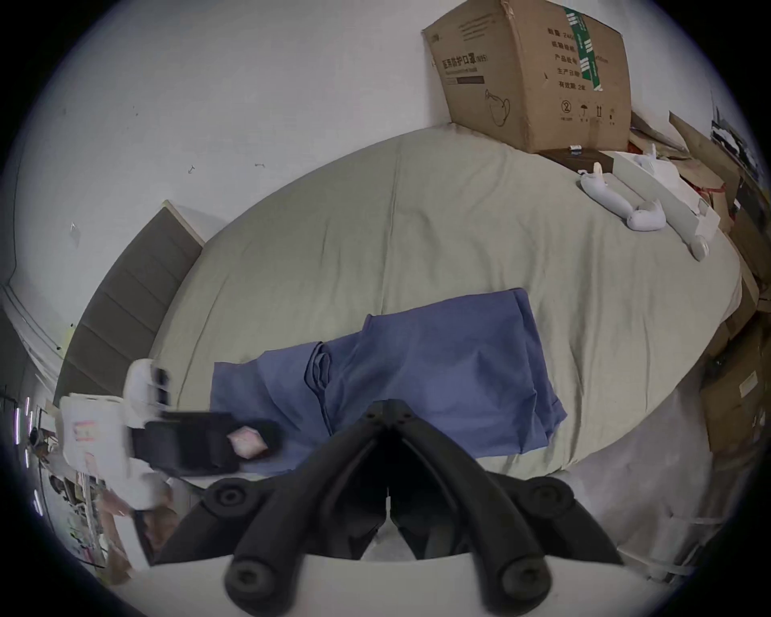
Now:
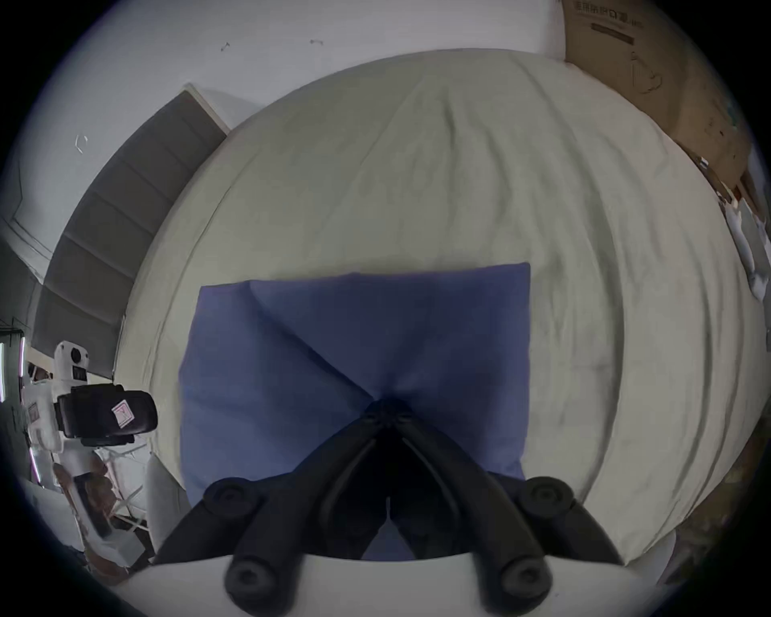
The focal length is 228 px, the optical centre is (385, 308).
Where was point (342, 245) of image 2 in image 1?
[273, 330]
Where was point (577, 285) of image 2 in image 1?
[358, 322]
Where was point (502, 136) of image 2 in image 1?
[345, 251]
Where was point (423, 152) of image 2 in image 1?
[307, 275]
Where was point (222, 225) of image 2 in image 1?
[216, 326]
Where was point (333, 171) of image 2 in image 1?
[269, 292]
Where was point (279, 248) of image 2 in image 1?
[248, 336]
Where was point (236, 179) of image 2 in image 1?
[219, 295]
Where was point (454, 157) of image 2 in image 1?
[319, 275]
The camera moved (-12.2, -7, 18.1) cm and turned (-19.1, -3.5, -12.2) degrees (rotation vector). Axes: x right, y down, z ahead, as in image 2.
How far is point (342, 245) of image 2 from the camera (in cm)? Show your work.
In image 1: (273, 330)
Lens distortion: too large to triangulate
Depth ≈ 15.9 cm
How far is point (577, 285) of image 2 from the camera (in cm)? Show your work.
In image 1: (358, 322)
Lens distortion: too large to triangulate
Depth ≈ 10.3 cm
